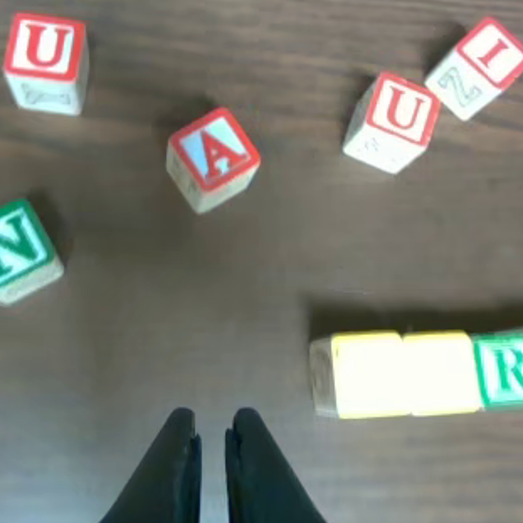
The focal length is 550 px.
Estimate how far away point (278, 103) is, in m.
0.271
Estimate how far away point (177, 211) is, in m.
0.251
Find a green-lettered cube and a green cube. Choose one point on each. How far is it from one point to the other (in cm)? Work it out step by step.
Green-lettered cube: pixel (5, 244), depth ≈ 20.7 cm
Green cube: pixel (505, 352), depth ≈ 22.3 cm
Difference across the image ≈ 20.4 cm
Depth difference = 22.3 − 20.7 = 1.6 cm
Straight-line distance = √(difference across the image² + depth difference²) = √(20.4² + 1.6²) = 20.5 cm
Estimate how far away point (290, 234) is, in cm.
25.5
